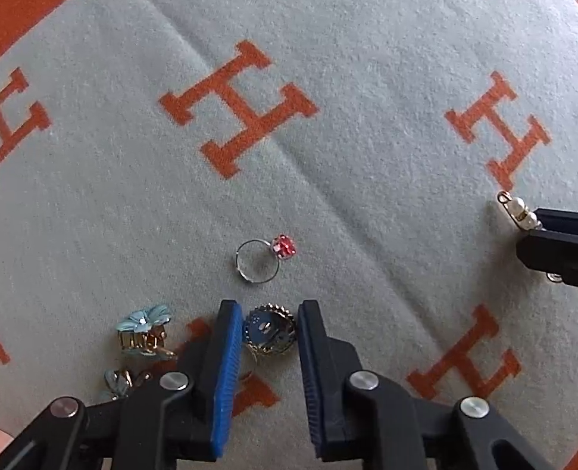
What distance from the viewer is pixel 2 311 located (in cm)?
12.3

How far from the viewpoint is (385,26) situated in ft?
0.46

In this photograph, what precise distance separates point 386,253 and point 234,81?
0.09 metres

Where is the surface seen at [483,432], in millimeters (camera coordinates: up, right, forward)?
(-42, 42, 62)

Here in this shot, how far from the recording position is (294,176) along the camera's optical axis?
135mm

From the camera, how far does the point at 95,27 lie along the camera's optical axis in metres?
0.13

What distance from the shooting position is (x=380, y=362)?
13.4 centimetres

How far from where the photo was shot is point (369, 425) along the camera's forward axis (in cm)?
7.1

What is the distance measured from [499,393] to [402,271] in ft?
0.27

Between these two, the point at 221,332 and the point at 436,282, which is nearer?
the point at 221,332

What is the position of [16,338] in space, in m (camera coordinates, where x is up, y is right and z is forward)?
(-0.048, -0.118, 0.123)

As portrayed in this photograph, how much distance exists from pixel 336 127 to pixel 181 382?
106 millimetres

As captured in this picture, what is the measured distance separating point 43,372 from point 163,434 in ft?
0.33

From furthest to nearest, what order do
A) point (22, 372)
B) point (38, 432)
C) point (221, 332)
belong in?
point (22, 372), point (221, 332), point (38, 432)

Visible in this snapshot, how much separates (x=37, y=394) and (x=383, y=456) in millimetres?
146

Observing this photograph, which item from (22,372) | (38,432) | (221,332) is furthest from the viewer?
(22,372)

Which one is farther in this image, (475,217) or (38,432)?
(475,217)

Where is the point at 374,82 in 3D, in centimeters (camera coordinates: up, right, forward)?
(6.3, 3.6, 13.9)

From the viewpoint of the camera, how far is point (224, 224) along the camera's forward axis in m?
0.13

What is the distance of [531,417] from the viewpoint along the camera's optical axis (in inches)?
5.48

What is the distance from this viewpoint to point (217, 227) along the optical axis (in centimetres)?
13.2

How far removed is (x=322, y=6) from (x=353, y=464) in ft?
0.66
